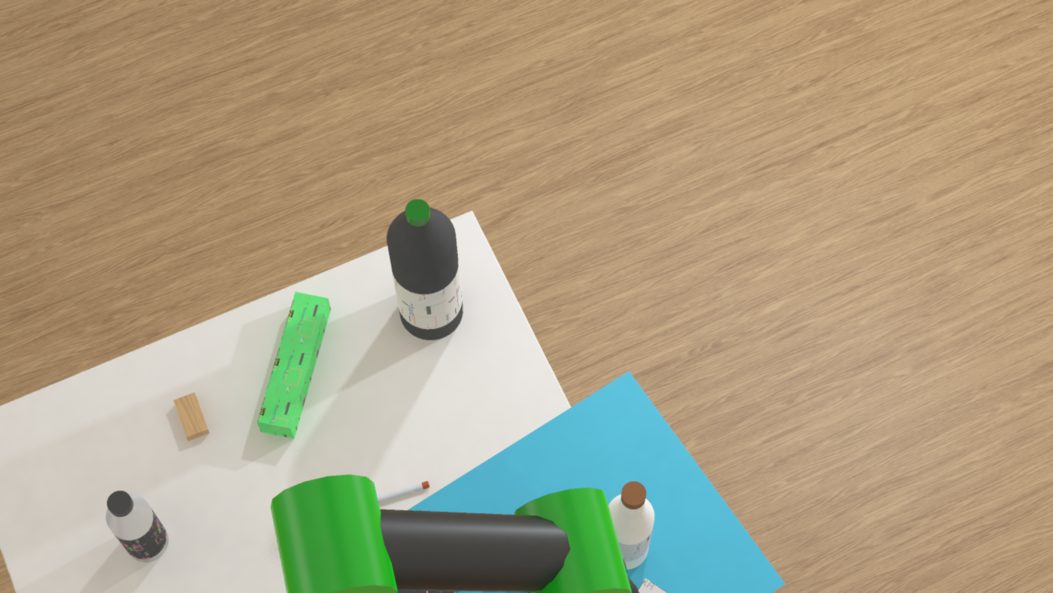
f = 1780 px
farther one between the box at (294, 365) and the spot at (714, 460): spot at (714, 460)
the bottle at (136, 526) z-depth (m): 2.20
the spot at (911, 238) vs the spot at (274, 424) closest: spot at (274, 424)
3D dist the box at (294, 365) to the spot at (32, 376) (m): 0.94
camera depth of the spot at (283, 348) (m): 2.40
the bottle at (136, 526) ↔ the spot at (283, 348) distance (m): 0.33
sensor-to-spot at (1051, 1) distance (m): 3.44
